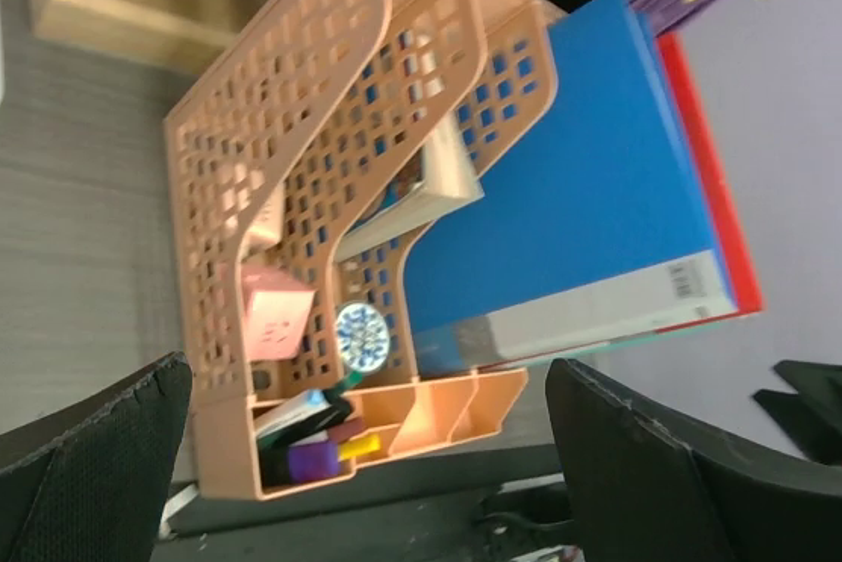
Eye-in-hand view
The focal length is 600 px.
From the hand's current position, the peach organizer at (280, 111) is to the left.
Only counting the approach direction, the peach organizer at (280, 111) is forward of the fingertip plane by 25.2 cm.
